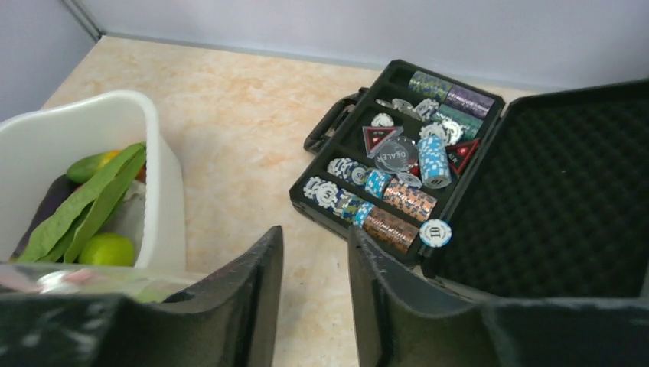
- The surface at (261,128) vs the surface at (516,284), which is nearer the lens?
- The surface at (516,284).
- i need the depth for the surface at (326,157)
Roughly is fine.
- Around 518 millimetres.
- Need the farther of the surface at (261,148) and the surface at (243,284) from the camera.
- The surface at (261,148).
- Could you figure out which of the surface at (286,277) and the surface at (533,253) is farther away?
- The surface at (286,277).
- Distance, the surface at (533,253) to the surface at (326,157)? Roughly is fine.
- Around 301 millimetres.
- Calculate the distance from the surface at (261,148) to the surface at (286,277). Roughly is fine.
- Around 240 millimetres.
